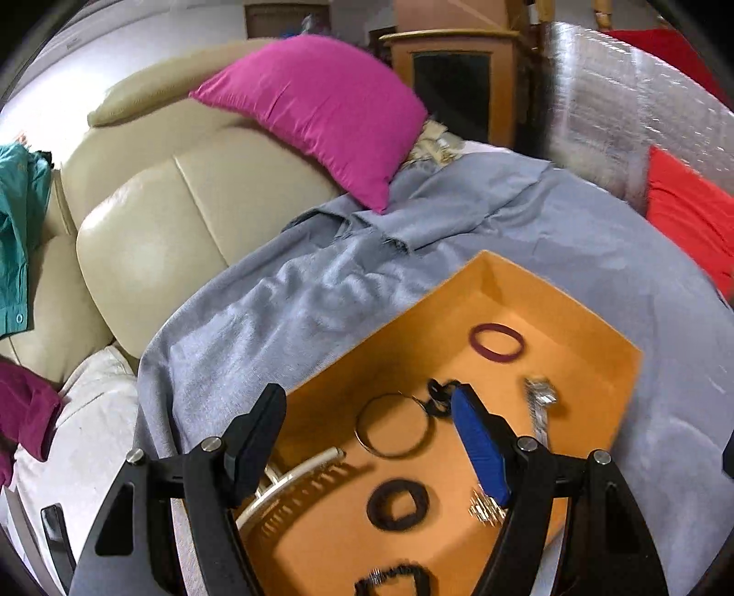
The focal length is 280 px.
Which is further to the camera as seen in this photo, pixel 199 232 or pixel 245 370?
pixel 199 232

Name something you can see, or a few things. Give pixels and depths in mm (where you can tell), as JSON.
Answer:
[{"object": "black scrunchie", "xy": [398, 504], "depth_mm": 178}, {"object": "silver watch", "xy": [542, 404], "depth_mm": 187}, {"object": "grey cloth", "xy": [285, 312], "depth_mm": 345}, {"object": "pink cushion", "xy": [321, 124], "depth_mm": 340}, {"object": "teal garment", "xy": [19, 193]}, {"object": "orange tray", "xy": [629, 390]}]

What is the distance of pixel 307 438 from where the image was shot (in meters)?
0.226

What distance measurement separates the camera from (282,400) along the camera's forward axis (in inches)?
4.27

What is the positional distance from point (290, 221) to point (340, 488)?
378 millimetres

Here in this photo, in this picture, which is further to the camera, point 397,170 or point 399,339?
point 397,170

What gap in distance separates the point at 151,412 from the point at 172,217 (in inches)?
10.86

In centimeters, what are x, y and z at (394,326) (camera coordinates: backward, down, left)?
(-23.5, 1.1, -2.4)

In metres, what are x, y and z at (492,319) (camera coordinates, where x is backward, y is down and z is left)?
(-0.281, 0.007, -0.135)

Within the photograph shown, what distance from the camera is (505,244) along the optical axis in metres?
0.412

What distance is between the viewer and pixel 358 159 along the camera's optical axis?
38.2cm

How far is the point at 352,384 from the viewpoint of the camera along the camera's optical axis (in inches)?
9.52

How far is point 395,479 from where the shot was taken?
0.191 metres

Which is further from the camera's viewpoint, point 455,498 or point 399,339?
point 399,339

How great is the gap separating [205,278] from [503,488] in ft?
1.361

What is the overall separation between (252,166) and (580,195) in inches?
24.37

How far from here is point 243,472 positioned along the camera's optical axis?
6.9 cm

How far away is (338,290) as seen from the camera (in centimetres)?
36.3
